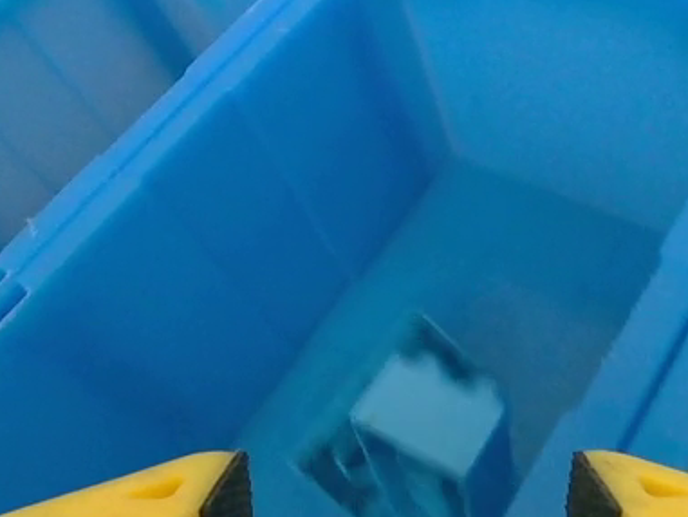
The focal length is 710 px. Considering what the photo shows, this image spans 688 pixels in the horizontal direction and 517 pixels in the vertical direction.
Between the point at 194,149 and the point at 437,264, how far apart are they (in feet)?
0.379

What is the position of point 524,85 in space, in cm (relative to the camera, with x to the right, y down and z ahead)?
(6.4, -6.1, 24.1)

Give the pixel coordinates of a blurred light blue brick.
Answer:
(428, 413)

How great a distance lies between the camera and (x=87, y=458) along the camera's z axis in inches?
8.75

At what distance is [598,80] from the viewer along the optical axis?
0.704 feet

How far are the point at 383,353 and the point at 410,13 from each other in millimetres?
126

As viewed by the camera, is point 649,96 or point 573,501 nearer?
point 573,501

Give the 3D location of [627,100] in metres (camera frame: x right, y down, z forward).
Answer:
(0.089, -0.050, 0.213)

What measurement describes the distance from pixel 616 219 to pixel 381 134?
3.80 inches

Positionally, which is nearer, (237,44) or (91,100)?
(237,44)

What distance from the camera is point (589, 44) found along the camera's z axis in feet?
0.674

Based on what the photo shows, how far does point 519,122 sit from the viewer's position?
0.852 feet

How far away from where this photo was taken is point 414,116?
278 millimetres

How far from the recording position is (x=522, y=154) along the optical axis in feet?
0.898

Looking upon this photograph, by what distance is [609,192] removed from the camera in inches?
10.07

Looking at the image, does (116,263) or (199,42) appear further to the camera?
(199,42)

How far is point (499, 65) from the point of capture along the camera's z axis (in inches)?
9.51
